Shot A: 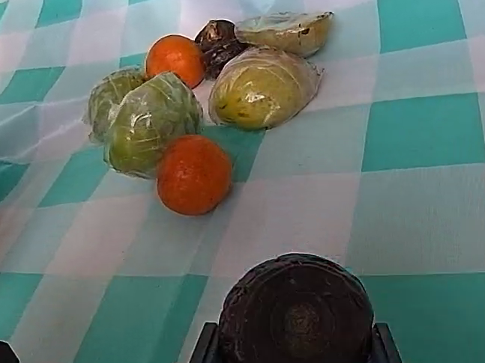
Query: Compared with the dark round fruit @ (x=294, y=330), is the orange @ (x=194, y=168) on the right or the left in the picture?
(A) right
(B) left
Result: B
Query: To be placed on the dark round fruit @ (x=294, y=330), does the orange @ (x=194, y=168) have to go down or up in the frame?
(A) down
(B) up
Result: A
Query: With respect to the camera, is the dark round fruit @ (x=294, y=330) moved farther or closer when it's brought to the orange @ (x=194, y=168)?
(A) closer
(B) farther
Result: B
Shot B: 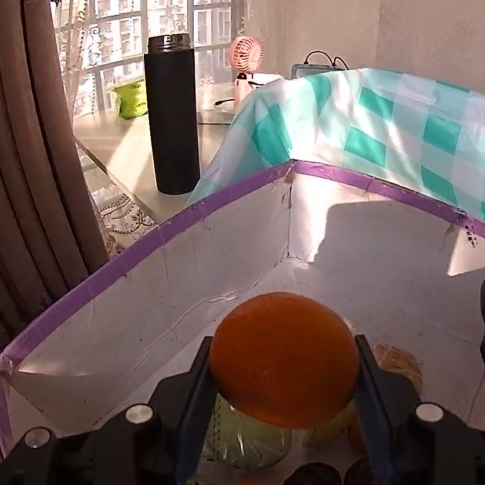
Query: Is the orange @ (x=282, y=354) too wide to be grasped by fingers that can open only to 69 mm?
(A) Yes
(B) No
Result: B
